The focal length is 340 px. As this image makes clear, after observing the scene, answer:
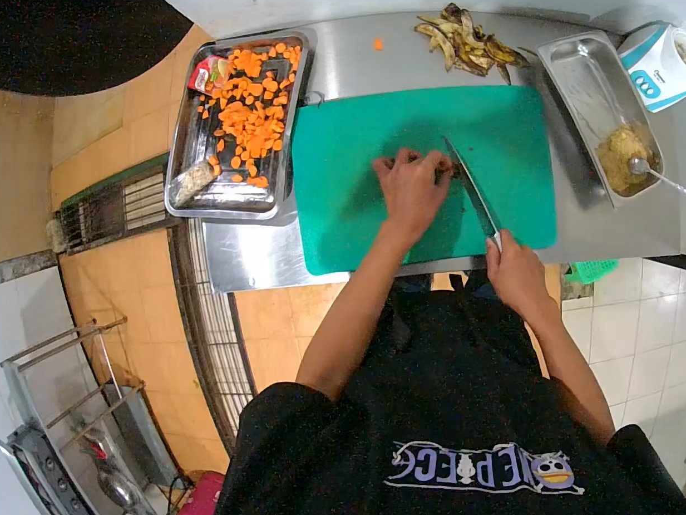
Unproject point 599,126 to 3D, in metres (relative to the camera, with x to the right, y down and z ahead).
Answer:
(0.461, -0.266, 0.476)

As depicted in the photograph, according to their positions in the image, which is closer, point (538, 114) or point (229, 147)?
point (538, 114)

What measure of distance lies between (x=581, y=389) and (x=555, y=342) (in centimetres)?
7.7

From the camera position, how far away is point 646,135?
1.408ft

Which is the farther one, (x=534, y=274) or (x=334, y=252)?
(x=334, y=252)

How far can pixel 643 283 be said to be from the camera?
44.96 inches

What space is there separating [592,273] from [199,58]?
1.45 metres

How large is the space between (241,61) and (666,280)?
1.95 m

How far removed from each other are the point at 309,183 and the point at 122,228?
58.54 inches

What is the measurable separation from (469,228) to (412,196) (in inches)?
5.65

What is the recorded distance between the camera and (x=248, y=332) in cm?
147.2

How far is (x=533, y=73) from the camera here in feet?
1.67

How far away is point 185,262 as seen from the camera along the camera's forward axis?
60.37 inches

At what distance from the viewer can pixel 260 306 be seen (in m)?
1.44

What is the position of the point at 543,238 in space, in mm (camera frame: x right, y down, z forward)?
(347, -39, 523)

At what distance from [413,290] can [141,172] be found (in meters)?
1.74

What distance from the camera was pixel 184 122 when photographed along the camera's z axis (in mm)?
593

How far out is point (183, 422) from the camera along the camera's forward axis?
1579mm

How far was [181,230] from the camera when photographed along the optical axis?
151.2 centimetres

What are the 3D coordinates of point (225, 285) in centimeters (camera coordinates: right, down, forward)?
(-23.2, 4.9, 63.8)
